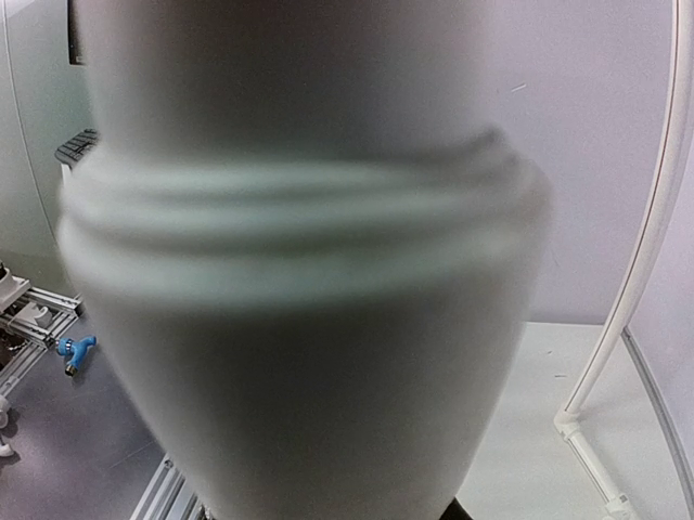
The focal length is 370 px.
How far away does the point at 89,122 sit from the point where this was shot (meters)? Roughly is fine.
~1.12 m
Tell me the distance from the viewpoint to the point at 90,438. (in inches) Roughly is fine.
~18 in
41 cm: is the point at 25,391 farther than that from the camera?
yes
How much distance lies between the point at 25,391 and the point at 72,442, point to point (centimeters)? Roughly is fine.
~20 cm
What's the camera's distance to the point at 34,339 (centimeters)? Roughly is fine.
~64 cm
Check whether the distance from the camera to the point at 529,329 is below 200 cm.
yes
